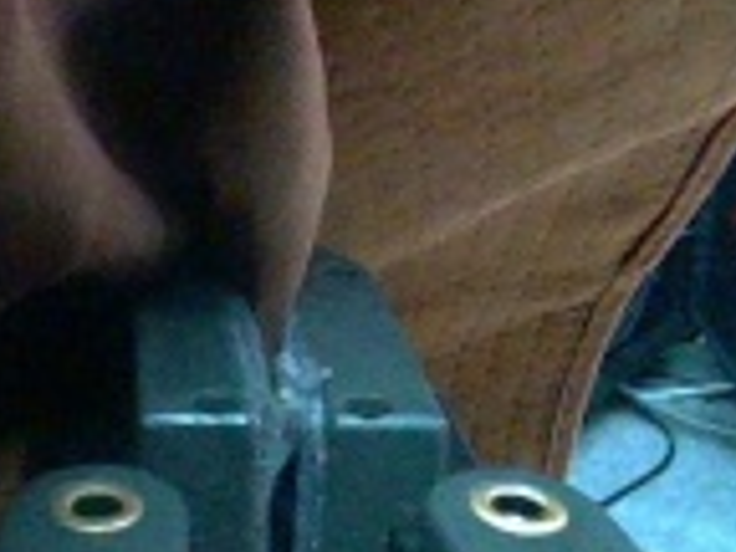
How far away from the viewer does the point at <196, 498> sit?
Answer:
Looks like 0.081 metres.
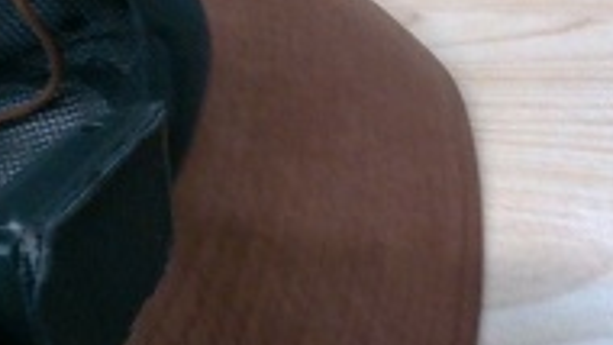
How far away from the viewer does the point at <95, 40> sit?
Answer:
Looks like 0.247 metres.
